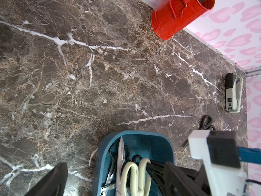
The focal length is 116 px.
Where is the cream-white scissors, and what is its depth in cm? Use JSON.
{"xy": [132, 178], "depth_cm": 21.7}
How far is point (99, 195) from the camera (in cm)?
17.1
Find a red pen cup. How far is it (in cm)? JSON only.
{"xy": [177, 17], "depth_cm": 27.6}
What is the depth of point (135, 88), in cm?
29.5
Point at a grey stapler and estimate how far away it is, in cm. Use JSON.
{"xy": [232, 93], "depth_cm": 46.6}
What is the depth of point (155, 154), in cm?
27.6
